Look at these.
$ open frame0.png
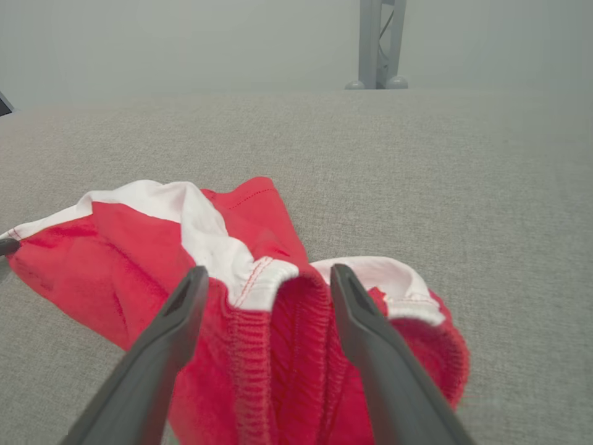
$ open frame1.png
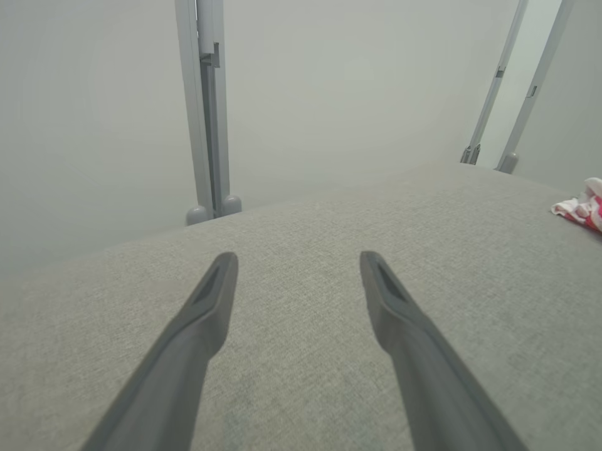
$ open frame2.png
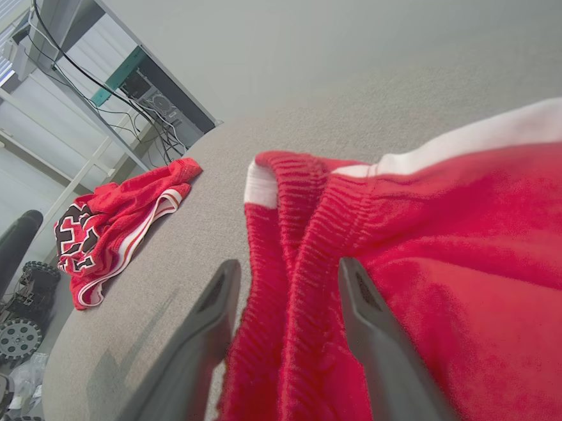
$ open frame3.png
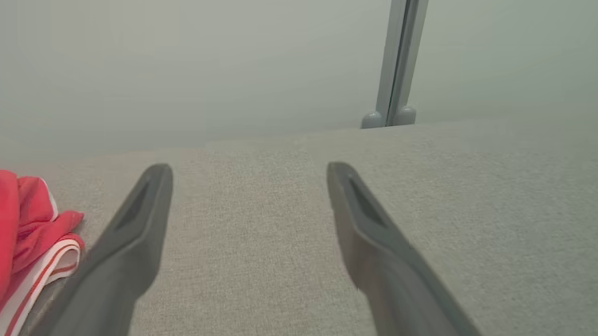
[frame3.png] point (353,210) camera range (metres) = 0.087
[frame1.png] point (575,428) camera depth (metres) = 0.132
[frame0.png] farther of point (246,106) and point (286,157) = point (246,106)
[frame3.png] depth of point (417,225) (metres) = 0.336
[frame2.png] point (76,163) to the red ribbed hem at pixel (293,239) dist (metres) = 2.758
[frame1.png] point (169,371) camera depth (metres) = 0.062
